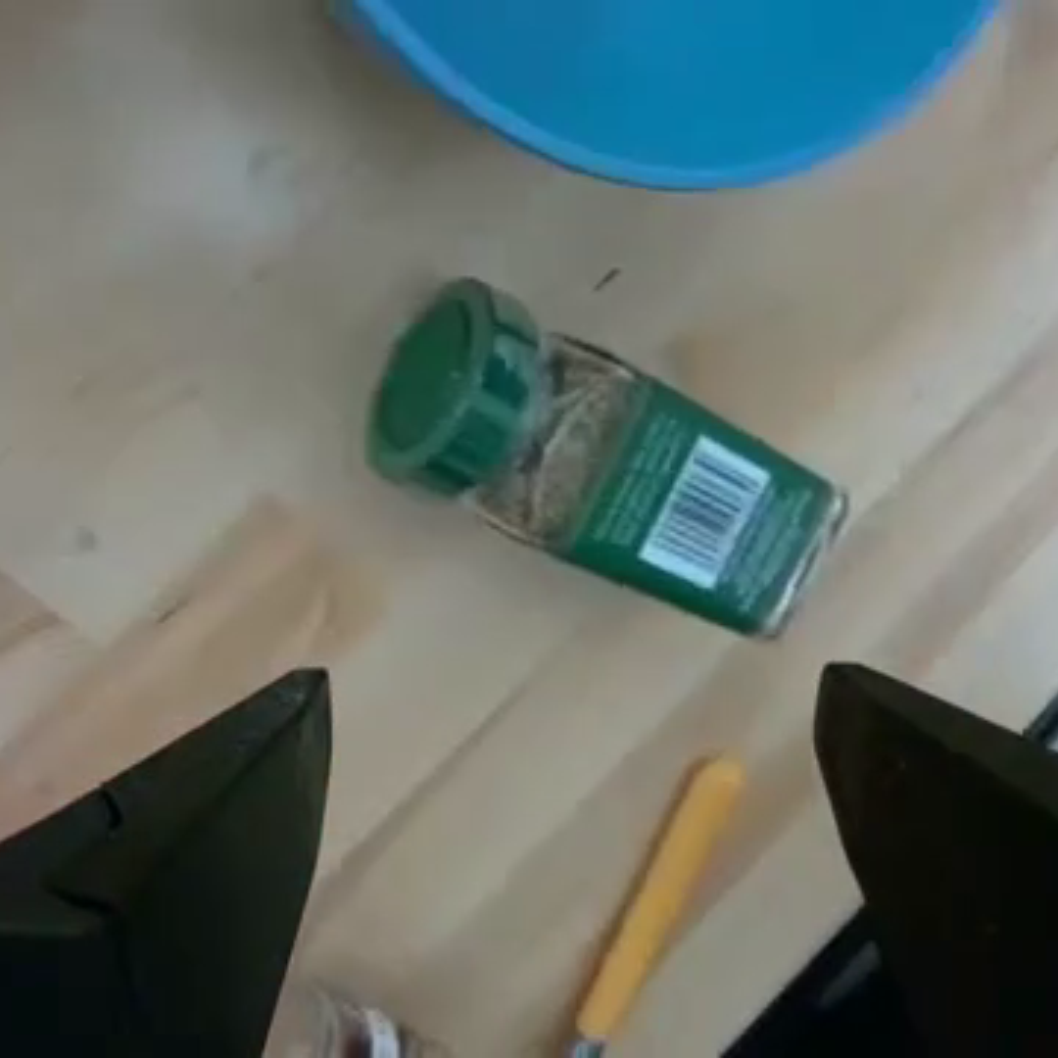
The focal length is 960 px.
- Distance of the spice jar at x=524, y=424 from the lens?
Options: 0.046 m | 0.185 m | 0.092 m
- 0.185 m
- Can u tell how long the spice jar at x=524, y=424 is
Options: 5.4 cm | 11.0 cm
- 11.0 cm
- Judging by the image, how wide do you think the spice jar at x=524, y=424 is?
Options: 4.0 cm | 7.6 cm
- 4.0 cm
